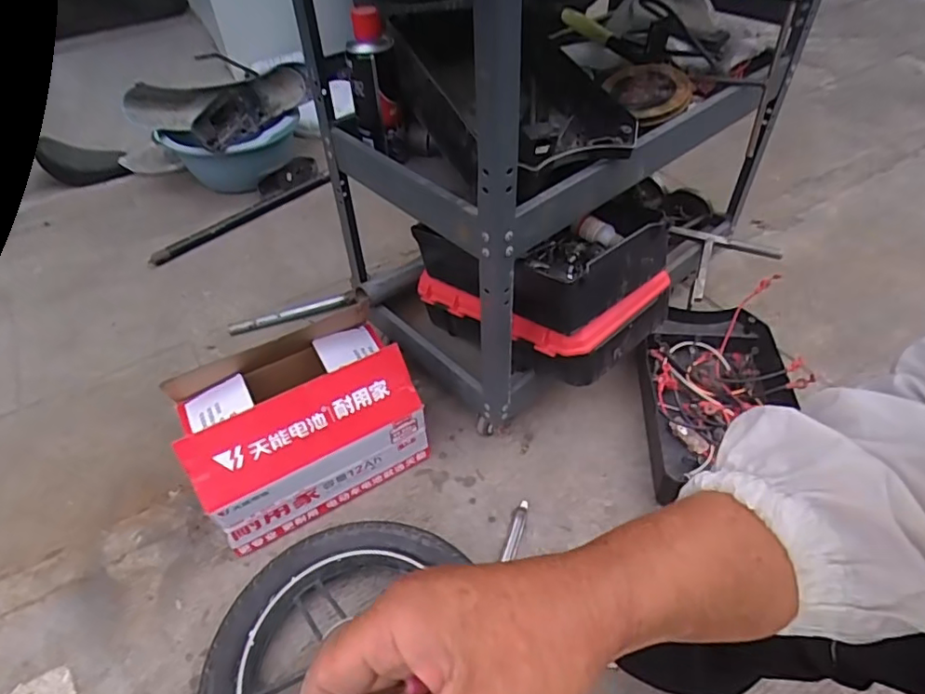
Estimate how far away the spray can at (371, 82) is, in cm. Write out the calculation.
Edges: (364, 5), (385, 154)
Actual span ≈ 19.8 cm
Span in pixels = sqrt((385 - 364)^2 + (154 - 5)^2) = 150 px
Focal length ≈ 570 px
Depth = focal length * actual span / span in pixels = 570 * 19.8 / 150 = 75.2 cm
